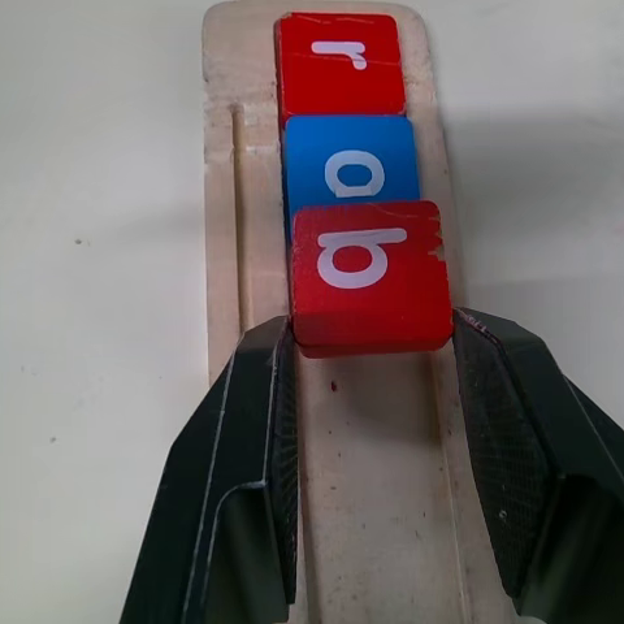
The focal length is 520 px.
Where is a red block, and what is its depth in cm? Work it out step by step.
Pixel: (368, 265)
Edges: (291, 283), (446, 273)
Apparent size = sqrt((446 - 291)**2 + (283 - 273)**2) = 155 px
Real size ~ 3.0 cm
Depth = focal length * real size / apparent size = 520 * 3.0 / 155 = 10.1 cm
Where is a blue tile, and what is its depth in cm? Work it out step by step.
Pixel: (342, 159)
Edges: (284, 169), (415, 157)
Apparent size = sqrt((415 - 284)**2 + (169 - 157)**2) = 132 px
Real size ~ 3.3 cm
Depth = focal length * real size / apparent size = 520 * 3.3 / 132 = 13.0 cm
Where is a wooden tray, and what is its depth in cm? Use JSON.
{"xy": [394, 538], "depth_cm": 10.8}
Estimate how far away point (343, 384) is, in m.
0.116
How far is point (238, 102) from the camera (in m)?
0.136
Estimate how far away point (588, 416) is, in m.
0.065
